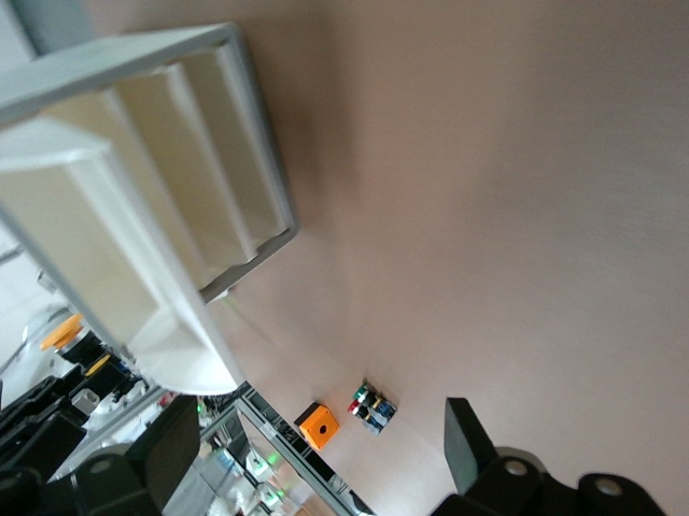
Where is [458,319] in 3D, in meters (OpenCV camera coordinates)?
(0.123, 0.064, 0.467)

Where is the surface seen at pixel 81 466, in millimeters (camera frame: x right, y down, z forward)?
(-67, 51, 103)

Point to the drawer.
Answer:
(118, 280)

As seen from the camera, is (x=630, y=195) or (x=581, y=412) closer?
(x=630, y=195)

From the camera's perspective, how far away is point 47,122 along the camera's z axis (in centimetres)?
35.3

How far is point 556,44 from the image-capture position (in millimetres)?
252

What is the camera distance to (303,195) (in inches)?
21.68

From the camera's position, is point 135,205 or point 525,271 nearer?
point 135,205

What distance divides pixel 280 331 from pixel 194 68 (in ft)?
1.999

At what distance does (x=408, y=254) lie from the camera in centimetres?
46.6

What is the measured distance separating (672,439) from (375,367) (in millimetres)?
410

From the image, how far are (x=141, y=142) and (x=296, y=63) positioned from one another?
176mm

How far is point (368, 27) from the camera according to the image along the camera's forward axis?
13.30 inches

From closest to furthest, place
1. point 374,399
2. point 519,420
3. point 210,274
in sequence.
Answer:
point 519,420 < point 210,274 < point 374,399

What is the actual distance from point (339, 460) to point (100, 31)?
1.190 m

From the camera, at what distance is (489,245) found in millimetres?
377

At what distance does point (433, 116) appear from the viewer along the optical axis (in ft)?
1.122

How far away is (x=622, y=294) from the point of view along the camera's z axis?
1.022 feet
